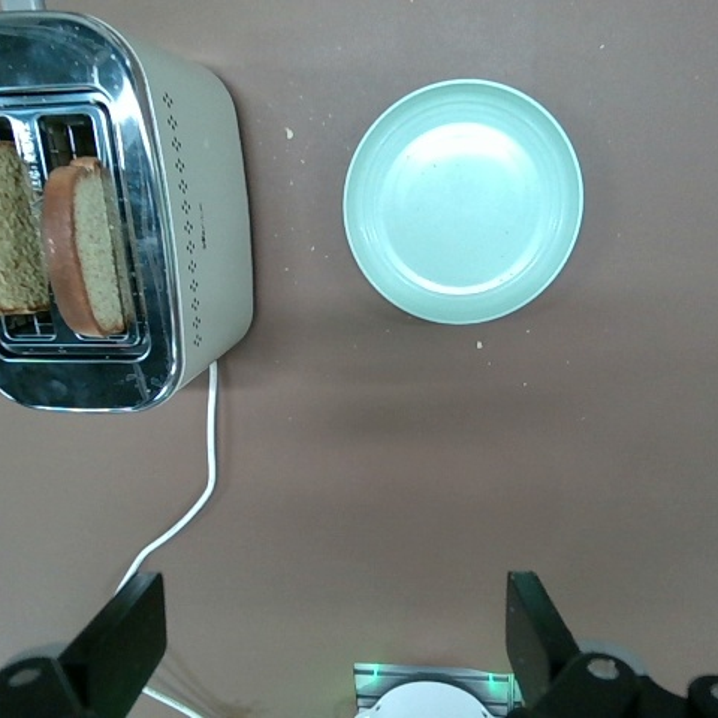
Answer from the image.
### Which way should the toaster be pushed to move it toward the nearest side edge of the photo, right or left?
left

### Which border of the image, right or left, is nearer to the toaster?
left

